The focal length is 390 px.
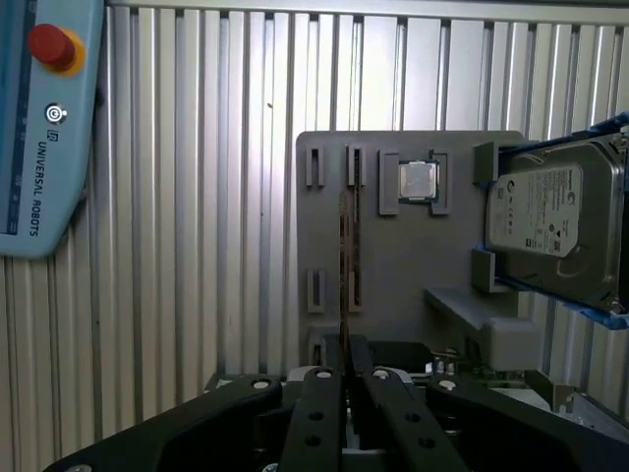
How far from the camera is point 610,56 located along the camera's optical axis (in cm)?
35.0

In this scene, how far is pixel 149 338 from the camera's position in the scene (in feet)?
1.20

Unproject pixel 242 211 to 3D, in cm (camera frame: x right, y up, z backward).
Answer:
(-6.7, 2.6, -35.7)

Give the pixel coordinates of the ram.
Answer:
[345, 256]

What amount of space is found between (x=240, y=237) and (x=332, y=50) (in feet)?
0.62

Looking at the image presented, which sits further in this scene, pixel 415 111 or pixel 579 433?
pixel 415 111

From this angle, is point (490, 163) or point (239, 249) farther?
point (239, 249)

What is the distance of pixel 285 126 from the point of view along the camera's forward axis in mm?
351

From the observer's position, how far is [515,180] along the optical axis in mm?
300

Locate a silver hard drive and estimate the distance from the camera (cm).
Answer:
[554,222], 25.7 cm

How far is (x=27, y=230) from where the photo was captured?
32.3 cm

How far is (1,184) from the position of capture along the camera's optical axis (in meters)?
0.32

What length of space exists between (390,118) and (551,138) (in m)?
0.15

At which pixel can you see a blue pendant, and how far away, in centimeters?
(44, 128), 31.6 centimeters

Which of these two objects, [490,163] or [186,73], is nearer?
[490,163]

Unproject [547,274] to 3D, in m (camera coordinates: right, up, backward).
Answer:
(0.160, -0.024, -0.265)

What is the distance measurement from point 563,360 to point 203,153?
1.303 ft

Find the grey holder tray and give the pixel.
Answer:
(412, 265)

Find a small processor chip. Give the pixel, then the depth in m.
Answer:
(419, 180), 0.341 m

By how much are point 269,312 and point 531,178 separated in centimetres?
24.5

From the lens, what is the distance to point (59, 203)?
0.32 metres

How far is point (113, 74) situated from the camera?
34.3cm
